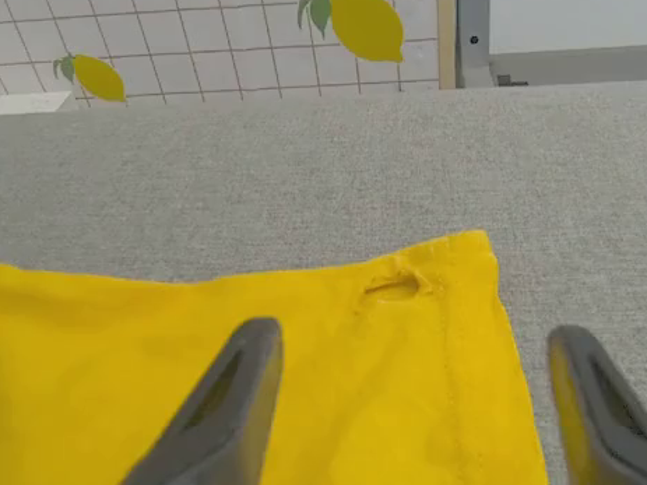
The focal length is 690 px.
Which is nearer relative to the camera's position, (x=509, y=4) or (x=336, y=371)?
(x=336, y=371)

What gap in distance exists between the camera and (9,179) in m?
0.30

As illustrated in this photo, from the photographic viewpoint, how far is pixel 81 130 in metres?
0.34

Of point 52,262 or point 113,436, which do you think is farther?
point 52,262

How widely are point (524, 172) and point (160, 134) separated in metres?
0.16

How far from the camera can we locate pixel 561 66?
99.7 centimetres

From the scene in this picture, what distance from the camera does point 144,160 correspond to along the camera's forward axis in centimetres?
29.9

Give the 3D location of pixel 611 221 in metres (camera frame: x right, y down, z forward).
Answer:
(0.097, -0.007, 0.225)

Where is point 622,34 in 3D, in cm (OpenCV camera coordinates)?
(42.4, -29.4, 95.6)

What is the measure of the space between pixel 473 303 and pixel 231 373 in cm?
11.2

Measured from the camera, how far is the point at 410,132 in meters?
0.30

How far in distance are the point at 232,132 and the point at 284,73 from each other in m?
0.56

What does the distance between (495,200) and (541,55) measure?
830 mm

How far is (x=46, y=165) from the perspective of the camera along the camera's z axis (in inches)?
11.93

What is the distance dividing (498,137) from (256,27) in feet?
1.96

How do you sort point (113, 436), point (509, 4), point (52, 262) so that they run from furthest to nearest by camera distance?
1. point (509, 4)
2. point (52, 262)
3. point (113, 436)

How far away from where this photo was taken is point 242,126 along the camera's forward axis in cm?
32.1

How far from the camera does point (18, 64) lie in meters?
0.89

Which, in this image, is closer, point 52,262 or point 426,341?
point 426,341

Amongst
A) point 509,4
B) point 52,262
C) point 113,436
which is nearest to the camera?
point 113,436

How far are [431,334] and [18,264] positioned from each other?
0.14 meters

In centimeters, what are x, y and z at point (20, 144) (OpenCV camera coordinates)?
(-13.5, -4.4, 32.8)

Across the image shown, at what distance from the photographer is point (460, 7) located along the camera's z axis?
85.9cm
